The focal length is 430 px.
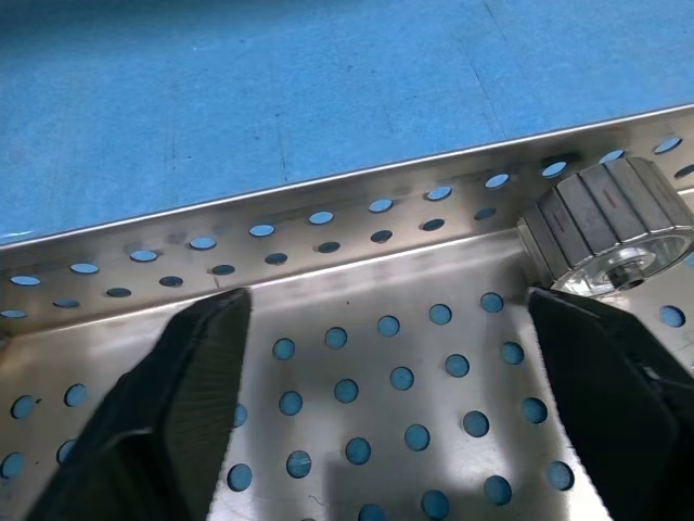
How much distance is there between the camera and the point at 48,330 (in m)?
0.120

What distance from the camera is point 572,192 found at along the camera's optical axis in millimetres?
108

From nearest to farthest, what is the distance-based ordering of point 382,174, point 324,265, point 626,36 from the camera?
1. point 382,174
2. point 324,265
3. point 626,36

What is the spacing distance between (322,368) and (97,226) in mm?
64

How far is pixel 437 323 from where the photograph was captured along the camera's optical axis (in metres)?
0.118

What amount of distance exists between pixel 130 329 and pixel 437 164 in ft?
0.307

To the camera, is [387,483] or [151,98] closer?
[387,483]

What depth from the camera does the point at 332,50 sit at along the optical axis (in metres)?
0.167

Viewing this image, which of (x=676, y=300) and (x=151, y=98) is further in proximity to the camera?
(x=151, y=98)

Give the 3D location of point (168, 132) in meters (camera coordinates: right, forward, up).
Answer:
(-0.063, 0.153, 0.047)

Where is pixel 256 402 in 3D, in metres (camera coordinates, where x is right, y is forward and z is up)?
(-0.022, 0.111, -0.037)

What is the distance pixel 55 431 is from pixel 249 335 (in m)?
0.054

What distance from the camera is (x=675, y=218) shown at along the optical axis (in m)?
0.097

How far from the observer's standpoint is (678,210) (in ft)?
0.325

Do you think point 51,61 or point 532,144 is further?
point 51,61

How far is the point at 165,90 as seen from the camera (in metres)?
0.162

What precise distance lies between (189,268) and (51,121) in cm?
10.1

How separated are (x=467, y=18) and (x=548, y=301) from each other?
0.130m

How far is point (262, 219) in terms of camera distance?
0.099 metres

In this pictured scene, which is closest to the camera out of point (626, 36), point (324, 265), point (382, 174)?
point (382, 174)

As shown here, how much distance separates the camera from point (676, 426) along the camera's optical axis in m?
0.057

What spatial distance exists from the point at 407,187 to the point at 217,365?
58mm

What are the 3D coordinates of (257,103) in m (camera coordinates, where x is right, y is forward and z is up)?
(-0.031, 0.157, 0.059)
